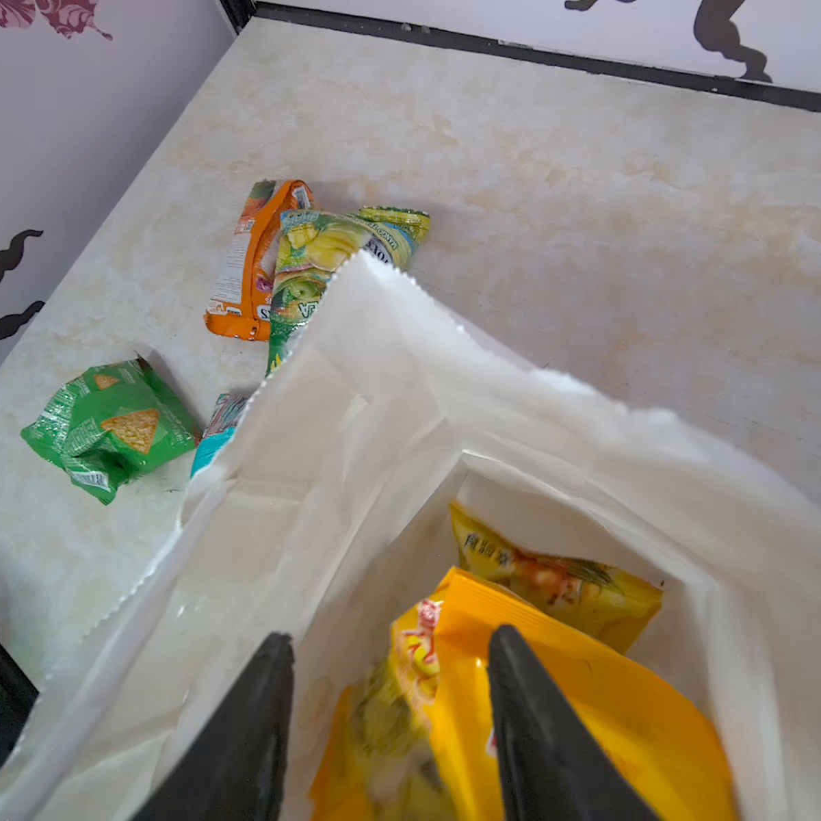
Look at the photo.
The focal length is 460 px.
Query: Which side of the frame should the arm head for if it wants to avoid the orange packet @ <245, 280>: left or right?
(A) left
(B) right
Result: B
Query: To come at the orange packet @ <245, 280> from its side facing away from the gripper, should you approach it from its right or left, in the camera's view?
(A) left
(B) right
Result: A
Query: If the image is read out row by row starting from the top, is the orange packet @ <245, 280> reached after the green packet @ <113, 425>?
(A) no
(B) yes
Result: A
